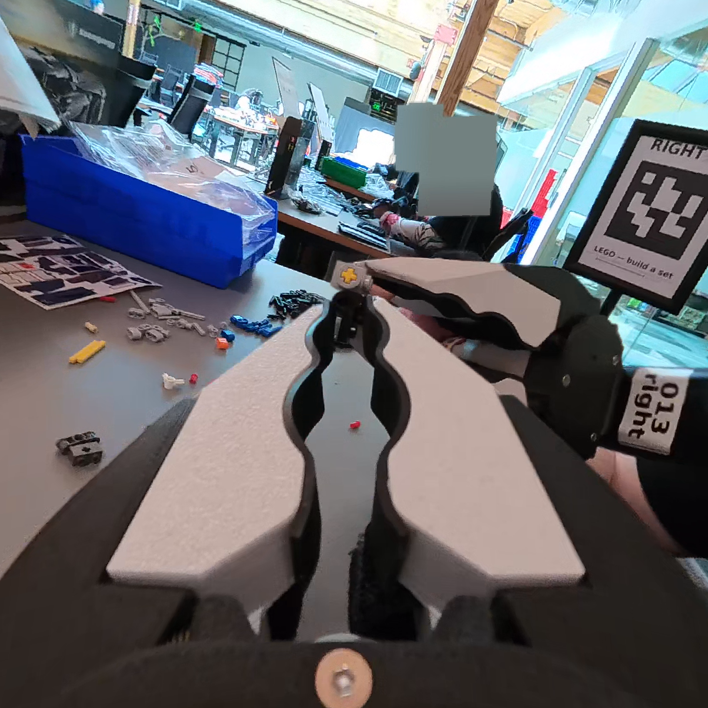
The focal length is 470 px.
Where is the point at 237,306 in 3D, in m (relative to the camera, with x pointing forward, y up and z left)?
(0.595, 0.060, 0.148)

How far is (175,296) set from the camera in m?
0.555

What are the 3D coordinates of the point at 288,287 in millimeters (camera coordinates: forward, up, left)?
(727, 103, 103)

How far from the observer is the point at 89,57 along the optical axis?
0.641 metres

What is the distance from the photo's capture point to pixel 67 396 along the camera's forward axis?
33.6cm

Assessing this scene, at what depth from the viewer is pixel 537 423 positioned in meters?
0.088

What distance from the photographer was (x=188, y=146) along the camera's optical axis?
0.714m

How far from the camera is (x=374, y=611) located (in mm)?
258

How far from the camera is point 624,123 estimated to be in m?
3.849

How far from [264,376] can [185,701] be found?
0.060 metres

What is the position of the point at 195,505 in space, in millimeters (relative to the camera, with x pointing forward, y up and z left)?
(72, -23, 24)

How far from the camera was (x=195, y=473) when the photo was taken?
3.05 inches

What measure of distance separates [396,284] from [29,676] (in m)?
0.140

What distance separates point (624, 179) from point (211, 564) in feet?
3.706

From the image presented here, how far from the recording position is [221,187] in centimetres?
69.9
